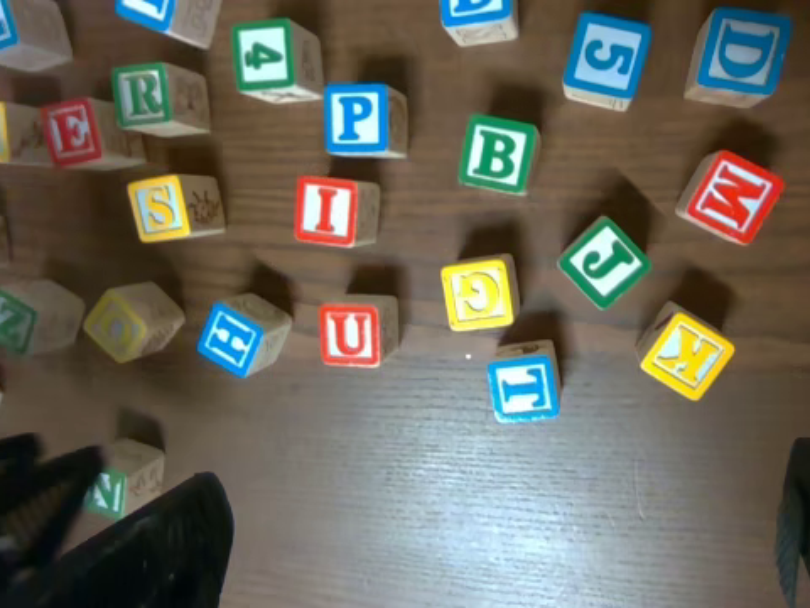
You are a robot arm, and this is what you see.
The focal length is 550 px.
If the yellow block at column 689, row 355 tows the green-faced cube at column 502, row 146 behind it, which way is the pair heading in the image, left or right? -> Right
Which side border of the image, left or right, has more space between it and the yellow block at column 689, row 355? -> Left
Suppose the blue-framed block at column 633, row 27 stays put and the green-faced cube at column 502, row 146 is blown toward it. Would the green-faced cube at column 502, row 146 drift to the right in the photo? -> Yes
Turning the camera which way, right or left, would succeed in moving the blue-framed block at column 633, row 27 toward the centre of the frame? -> Right
